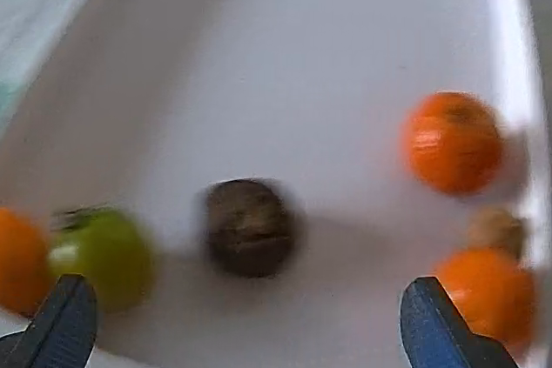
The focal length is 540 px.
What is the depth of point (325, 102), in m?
0.237
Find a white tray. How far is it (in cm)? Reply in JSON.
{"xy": [270, 30], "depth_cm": 26.3}
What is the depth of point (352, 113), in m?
0.233
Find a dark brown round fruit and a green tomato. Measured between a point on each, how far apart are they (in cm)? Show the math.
Dark brown round fruit: at (251, 226), depth ≈ 17.5 cm
Green tomato: at (101, 245), depth ≈ 16.2 cm
Offset in the image plane ≈ 4.7 cm
Depth offset = 17.5 − 16.2 = 1.3 cm
Distance = √(offset in the image plane² + depth offset²) = √(4.7² + 1.3²) = 4.9 cm
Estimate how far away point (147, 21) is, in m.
0.266
